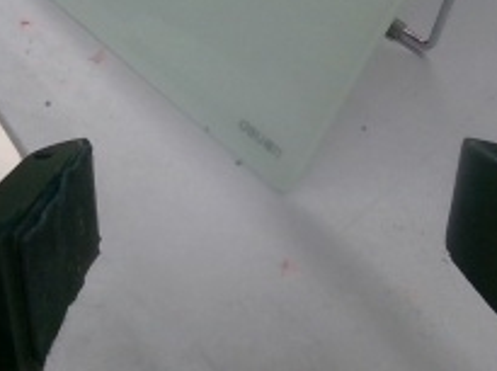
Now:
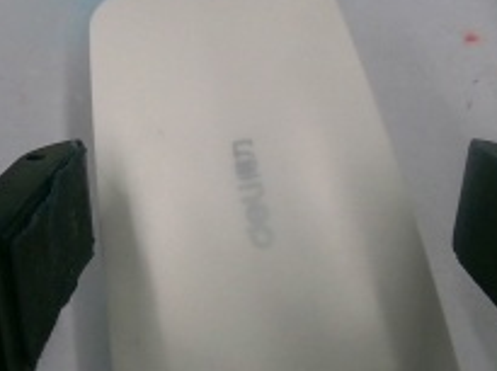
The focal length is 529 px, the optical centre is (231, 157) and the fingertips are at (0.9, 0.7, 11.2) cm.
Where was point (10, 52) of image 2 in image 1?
out of view
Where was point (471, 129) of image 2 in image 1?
[31, 63]
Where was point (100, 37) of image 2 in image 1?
out of view
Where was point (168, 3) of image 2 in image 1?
out of view
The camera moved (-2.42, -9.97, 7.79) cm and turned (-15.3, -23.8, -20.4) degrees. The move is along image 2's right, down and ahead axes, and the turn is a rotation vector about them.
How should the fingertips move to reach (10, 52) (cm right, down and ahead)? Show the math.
Same point in image 1: out of view, so can't triangulate
Depth: about 15.3 cm
Right of the camera = (x - centre x) * depth / focal length = (10 - 231) * 15.3 / 529 = -6.4 cm
Down from the camera = (y - centre y) * depth / focal length = (52 - 157) * 15.3 / 529 = -3.0 cm
From the fingertips = (right, down, depth) - fingertips = (-6.4, -3.0, 15.3) - (0.9, 0.7, 11.2) = (-7.3, -3.7, 4.1) cm
Between the fingers? no
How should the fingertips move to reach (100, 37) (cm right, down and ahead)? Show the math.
Same point in image 1: out of view, so can't triangulate
Depth: about 11.7 cm
Right of the camera = (x - centre x) * depth / focal length = (100 - 231) * 11.7 / 529 = -2.9 cm
Down from the camera = (y - centre y) * depth / focal length = (37 - 157) * 11.7 / 529 = -2.7 cm
From the fingertips = (right, down, depth) - fingertips = (-2.9, -2.7, 11.7) - (0.9, 0.7, 11.2) = (-3.8, -3.4, 0.5) cm
Between the fingers? no
